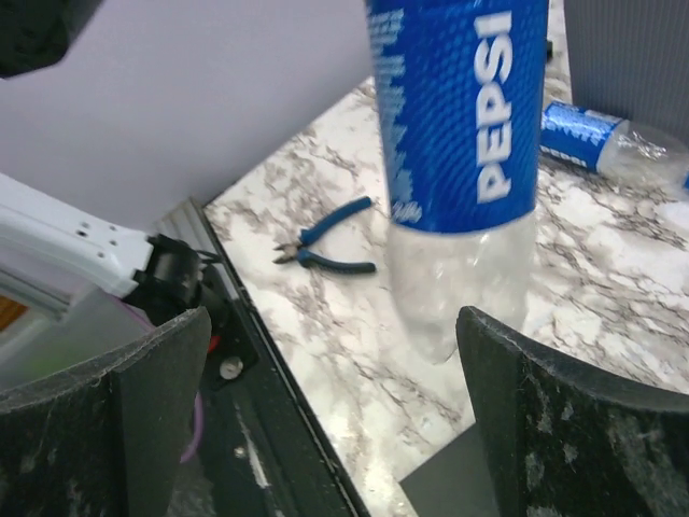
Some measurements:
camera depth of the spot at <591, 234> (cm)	42.7
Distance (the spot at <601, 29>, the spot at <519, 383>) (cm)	43.0
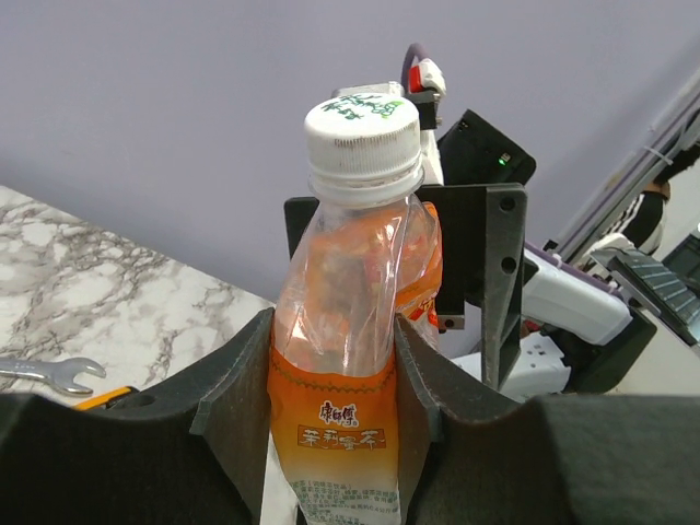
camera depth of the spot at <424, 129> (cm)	24.7
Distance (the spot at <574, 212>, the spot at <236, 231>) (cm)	57.0
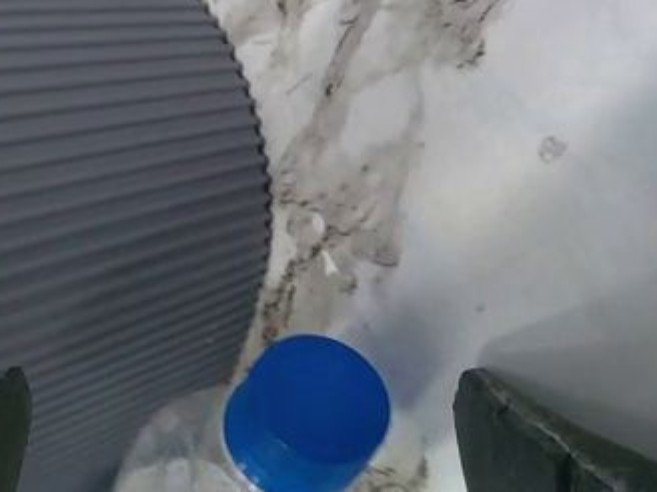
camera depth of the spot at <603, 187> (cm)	12.2
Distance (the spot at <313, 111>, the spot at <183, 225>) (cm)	3.9
